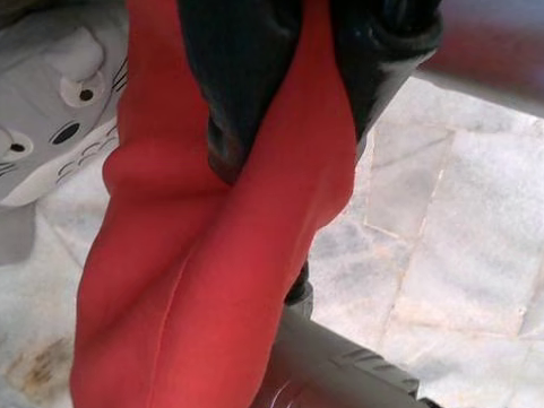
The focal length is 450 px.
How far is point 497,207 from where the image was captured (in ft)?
2.621

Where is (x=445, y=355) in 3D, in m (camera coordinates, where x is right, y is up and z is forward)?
(0.344, -0.301, 0.891)

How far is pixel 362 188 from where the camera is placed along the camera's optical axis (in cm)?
77.5

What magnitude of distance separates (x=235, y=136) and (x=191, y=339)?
3.5cm

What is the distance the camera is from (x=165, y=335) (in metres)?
0.078

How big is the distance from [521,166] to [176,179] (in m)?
0.813

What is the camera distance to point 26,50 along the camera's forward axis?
52.3cm

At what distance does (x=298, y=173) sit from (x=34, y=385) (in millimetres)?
975

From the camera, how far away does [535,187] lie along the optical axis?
0.791 m

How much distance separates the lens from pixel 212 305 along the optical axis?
7.0cm

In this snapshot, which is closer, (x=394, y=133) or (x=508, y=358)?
(x=394, y=133)

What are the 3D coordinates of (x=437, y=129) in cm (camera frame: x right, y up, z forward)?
(27.8, 12.5, 75.6)

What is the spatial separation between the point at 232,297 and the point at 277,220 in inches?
0.57

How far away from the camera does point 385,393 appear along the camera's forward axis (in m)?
0.241

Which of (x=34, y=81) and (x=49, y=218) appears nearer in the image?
(x=34, y=81)

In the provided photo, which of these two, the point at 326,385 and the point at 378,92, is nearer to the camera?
the point at 378,92

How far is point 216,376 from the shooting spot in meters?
0.077
